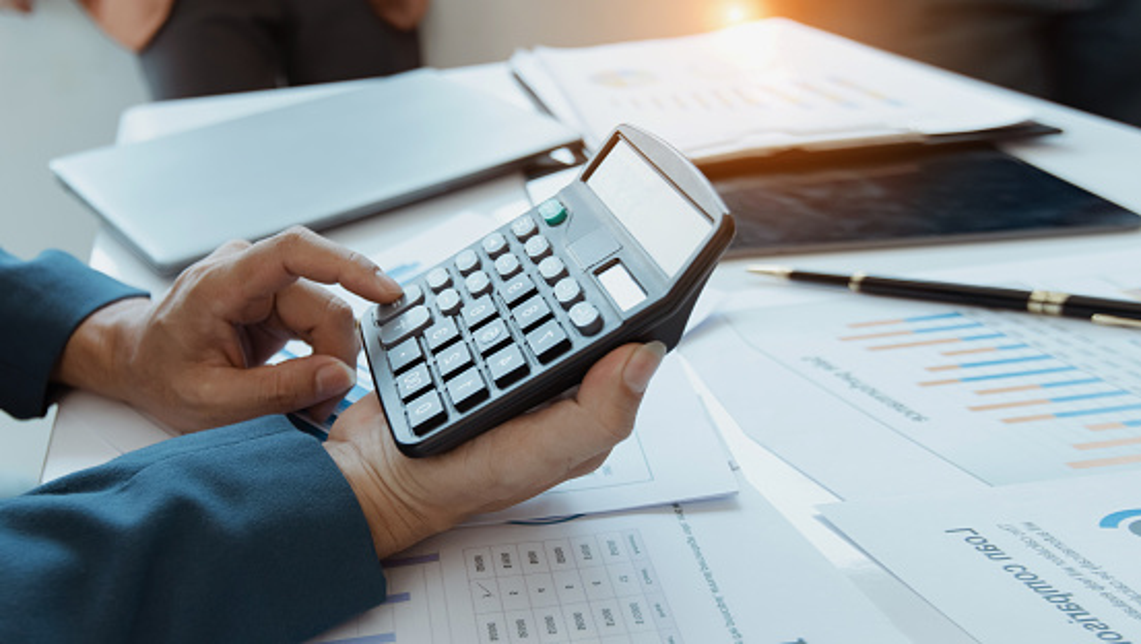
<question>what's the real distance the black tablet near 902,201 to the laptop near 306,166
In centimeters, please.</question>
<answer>About 32.7 cm apart.</answer>
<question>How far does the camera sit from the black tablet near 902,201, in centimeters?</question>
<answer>The depth is 79.6 cm.</answer>
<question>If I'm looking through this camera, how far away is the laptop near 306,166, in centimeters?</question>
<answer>82.0 cm, roughly.</answer>
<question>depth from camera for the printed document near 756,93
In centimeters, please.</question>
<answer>Looks like 91.6 cm.</answer>
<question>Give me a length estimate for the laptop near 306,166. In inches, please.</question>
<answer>It's 10.7 in long.</answer>
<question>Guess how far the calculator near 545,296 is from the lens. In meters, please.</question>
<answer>Roughly 0.572 m.</answer>
